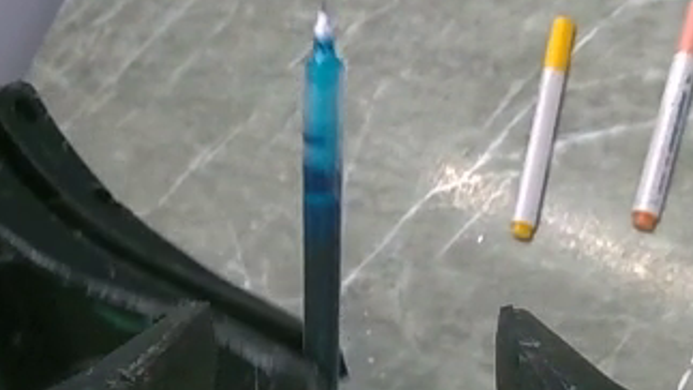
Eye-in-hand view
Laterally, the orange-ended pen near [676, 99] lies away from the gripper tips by 15 centimetres right.
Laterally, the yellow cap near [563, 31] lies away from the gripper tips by 10 centimetres right.
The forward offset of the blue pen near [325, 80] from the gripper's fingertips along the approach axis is 7 centimetres.
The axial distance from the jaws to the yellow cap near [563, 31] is 29 centimetres.
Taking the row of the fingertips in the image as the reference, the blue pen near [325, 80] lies above it.
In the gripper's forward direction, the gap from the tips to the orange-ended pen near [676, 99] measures 24 centimetres.
